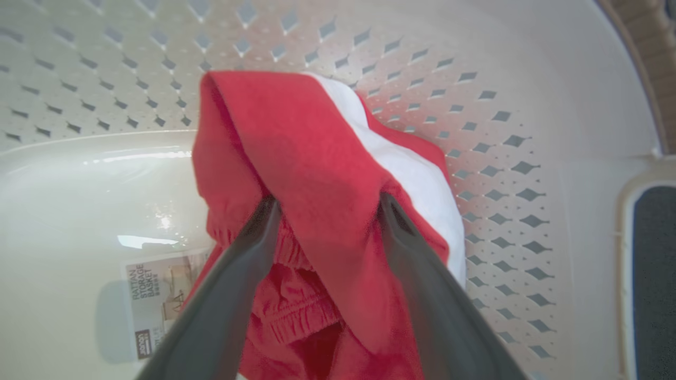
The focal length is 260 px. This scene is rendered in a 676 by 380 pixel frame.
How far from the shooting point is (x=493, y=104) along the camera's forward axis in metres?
0.11

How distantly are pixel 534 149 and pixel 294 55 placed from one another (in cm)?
10.6

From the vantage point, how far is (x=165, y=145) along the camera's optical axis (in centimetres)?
14.9

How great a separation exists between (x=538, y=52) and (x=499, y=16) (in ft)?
0.07

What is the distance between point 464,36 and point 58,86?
0.14 metres

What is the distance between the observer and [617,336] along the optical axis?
0.09 meters

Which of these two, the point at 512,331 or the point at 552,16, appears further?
the point at 512,331

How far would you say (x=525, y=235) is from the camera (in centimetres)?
11.9

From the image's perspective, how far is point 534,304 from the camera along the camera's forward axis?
0.12 meters

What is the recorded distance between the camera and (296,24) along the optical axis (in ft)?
0.26

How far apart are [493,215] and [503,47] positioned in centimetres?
8.1

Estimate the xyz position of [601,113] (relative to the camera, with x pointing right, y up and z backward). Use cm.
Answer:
(9.3, 2.4, -8.6)

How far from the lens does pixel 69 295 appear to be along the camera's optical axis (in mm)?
138

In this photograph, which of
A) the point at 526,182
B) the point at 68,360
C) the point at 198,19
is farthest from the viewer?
the point at 68,360

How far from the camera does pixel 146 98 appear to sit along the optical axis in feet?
0.35

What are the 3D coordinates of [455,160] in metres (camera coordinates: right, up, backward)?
(0.064, 0.012, -0.139)

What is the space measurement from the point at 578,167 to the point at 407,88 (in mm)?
75

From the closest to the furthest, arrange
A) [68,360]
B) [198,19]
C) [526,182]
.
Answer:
[198,19] → [526,182] → [68,360]

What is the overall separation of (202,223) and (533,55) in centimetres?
18.8

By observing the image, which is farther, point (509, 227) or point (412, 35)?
point (509, 227)

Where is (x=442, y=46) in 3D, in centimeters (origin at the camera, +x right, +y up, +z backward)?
(3.8, 4.9, -9.2)

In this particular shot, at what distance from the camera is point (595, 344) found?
98 millimetres

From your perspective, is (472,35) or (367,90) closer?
(472,35)
